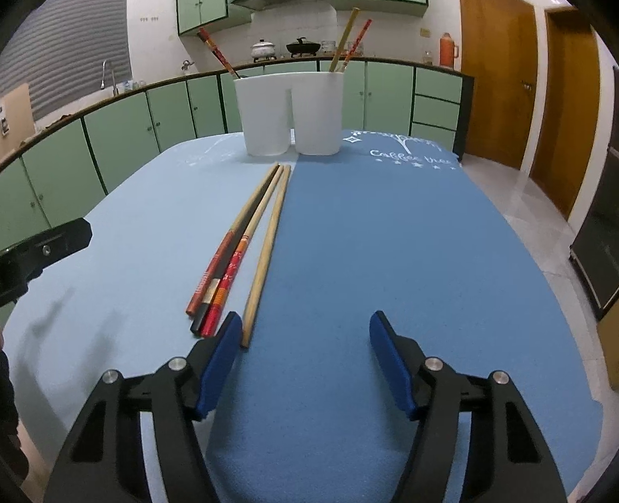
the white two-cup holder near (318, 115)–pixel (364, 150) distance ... 0.1 m
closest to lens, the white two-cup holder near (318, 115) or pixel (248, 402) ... pixel (248, 402)
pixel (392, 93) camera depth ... 1.5 m
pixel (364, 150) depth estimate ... 0.3 m
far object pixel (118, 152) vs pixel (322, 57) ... pixel (322, 57)
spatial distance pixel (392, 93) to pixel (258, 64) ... 1.1 m
